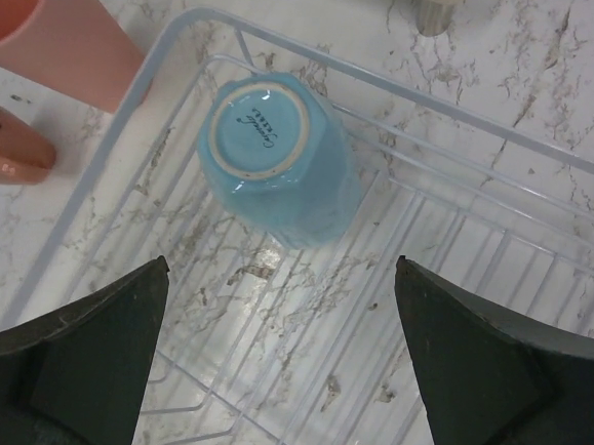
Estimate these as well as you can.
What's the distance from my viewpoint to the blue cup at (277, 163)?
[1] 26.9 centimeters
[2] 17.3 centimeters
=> 2
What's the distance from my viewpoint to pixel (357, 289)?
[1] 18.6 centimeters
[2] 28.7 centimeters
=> 2
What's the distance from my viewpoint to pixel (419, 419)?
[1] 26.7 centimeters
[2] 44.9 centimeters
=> 1
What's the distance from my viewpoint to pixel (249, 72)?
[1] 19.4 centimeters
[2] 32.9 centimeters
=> 2
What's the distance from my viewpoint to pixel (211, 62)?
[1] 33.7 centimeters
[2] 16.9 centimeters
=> 1
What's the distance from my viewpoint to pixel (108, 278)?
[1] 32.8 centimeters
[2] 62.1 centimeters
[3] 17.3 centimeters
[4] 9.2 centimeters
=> 1
